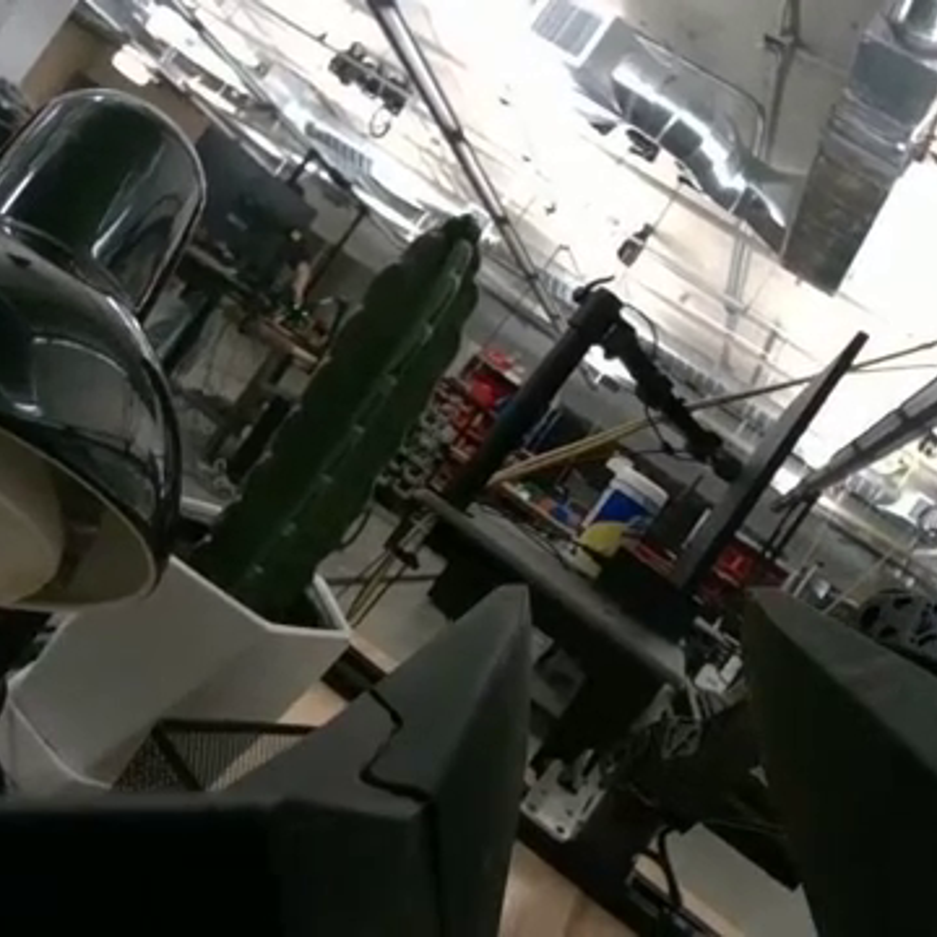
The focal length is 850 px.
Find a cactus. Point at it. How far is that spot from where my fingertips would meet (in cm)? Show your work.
Where the fingertips would meet: at (642, 624), depth: about 11.0 cm
Cactus: at (282, 524), depth: about 44.4 cm
Ahead = object depth - fingertip depth = 44.4 - 11.0 = 33.4 cm
Right of the fingertips: about -15.9 cm
Down from the fingertips: about 0.6 cm
Straight-line distance = sqrt(ahead^2 + right^2 + down^2) = sqrt(33.4^2 + (-15.9)^2 + 0.6^2) = 37.0 cm
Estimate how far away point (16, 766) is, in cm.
39.8
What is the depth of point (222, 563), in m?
0.438
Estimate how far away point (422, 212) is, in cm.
510.5
